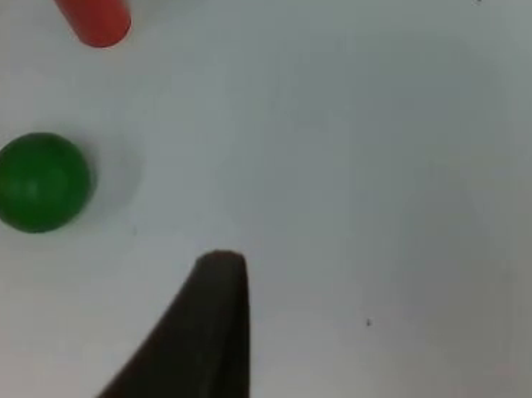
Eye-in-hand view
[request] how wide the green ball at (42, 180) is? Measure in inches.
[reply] That'd be about 1.7 inches.
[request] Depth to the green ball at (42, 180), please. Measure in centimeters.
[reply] It's roughly 38.1 centimeters from the lens.
